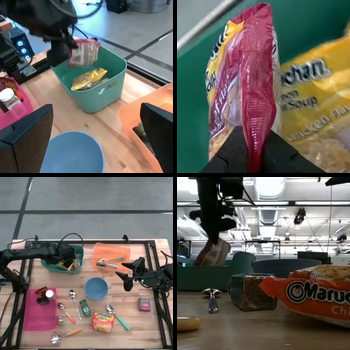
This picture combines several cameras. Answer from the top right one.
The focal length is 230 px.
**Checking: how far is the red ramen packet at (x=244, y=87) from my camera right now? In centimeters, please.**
Around 9.2 cm.

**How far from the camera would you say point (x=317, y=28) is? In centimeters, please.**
That's 22.9 cm.

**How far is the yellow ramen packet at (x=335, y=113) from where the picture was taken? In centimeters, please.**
It's about 18.3 cm away.

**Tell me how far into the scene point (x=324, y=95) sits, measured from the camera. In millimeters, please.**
The camera is 185 mm from point (x=324, y=95).

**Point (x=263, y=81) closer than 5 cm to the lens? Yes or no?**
No.

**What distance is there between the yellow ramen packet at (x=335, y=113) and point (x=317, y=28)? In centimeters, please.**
approx 8.9 cm

